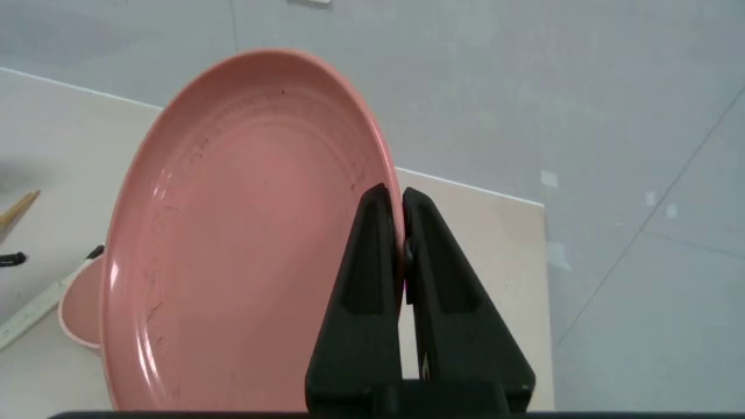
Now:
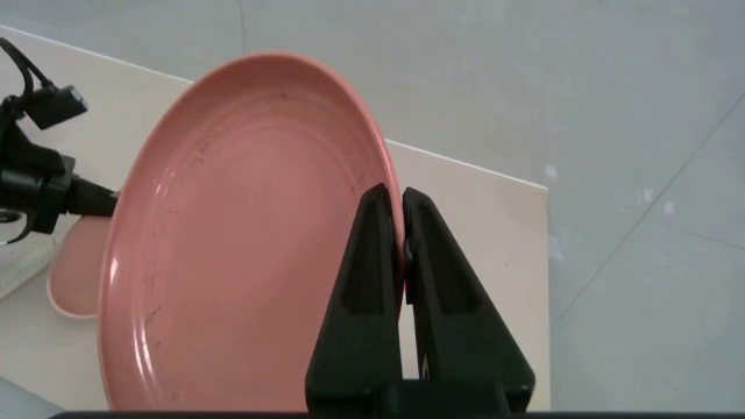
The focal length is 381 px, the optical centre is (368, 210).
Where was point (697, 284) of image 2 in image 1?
[702, 293]
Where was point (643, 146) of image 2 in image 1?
[635, 159]
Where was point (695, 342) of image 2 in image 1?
[705, 352]
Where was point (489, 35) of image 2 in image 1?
[477, 59]
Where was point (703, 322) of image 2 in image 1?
[711, 331]
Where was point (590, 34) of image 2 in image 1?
[576, 54]
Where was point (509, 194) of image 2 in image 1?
[507, 212]
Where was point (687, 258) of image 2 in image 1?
[689, 268]
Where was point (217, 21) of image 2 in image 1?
[213, 56]
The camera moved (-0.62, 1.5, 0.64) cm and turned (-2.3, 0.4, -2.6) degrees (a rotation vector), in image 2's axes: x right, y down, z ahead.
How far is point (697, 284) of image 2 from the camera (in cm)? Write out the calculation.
Match in image 1: (702, 293)
Lens distortion: small
With the camera's turn undone = (702, 293) rotated by (2.3, -0.4, 2.6) degrees = (691, 291)
Parallax in y = 291 − 284 = 7 px, too small to triangulate
Depth by eye ≈ 66.7 cm
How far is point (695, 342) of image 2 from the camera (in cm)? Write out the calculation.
Match in image 1: (705, 352)
Lens distortion: small
With the camera's turn undone = (705, 352) rotated by (2.3, -0.4, 2.6) degrees = (689, 349)
Parallax in y = 349 − 342 = 7 px, too small to triangulate
Depth by eye ≈ 73.8 cm
